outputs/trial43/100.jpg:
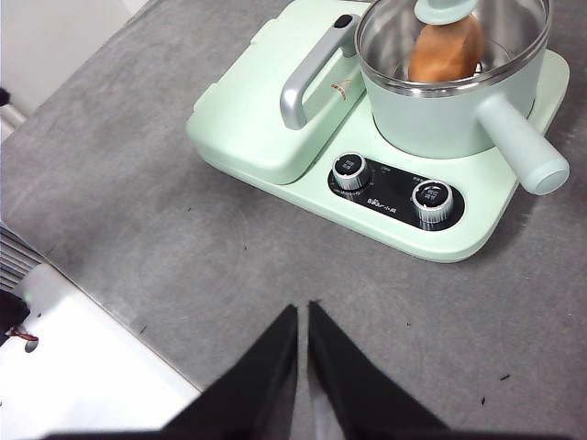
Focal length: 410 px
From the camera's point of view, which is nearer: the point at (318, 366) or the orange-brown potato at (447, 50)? point at (318, 366)
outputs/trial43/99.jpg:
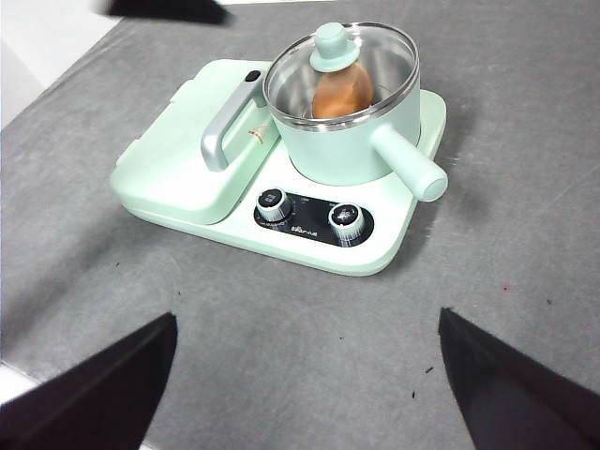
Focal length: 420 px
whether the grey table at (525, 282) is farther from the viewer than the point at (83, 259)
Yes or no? No
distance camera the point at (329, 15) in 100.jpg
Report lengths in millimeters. 506
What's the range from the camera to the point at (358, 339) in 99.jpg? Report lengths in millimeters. 405
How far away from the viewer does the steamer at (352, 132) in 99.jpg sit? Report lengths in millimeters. 390
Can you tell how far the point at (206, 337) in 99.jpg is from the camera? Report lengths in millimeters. 446
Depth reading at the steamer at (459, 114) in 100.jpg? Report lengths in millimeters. 337
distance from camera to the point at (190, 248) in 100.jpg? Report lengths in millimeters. 500
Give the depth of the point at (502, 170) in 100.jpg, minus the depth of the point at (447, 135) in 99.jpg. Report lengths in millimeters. -170
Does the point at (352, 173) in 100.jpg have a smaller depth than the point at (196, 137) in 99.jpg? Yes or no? Yes
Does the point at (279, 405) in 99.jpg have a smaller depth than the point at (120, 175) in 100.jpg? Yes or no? Yes
